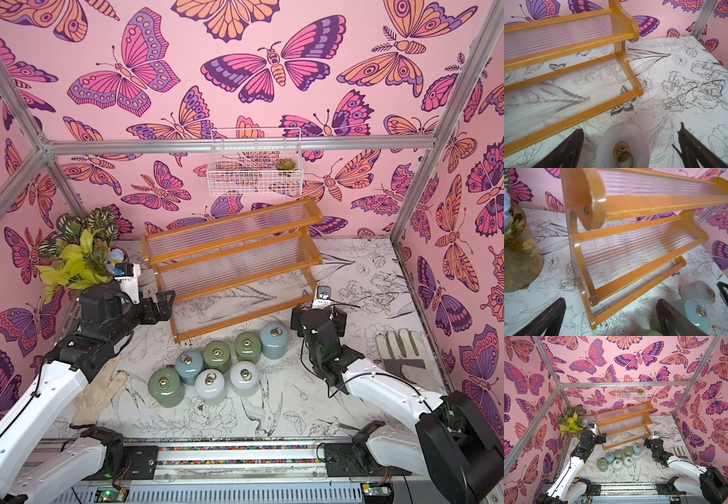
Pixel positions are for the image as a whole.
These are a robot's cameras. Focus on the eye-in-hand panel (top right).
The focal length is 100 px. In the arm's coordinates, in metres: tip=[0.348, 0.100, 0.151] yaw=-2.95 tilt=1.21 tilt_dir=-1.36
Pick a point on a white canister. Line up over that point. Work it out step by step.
White canister: pixel (622, 145)
Where the gripper would land: (631, 146)
Gap right in the image: about -0.012 m
Gap up in the image: about 0.000 m
Image right, in the arm's axes = (cos(yaw), sin(yaw)) = (cos(-2.95), sin(-2.95)) = (-0.982, -0.190)
Image up, in the arm's axes = (-sin(yaw), cos(yaw)) = (0.190, -0.982)
Move = gap right * image right + gap up * image up = -0.012 * (-0.982, -0.190) + 0.000 * (0.190, -0.982) = (0.012, 0.002) m
New position = tip + move = (0.348, 0.100) + (0.012, 0.002) = (0.360, 0.102) m
Length of the move = sqrt(0.012^2 + 0.002^2) = 0.012 m
Already lined up (within 0.02 m)? 0.012 < 0.02, so yes
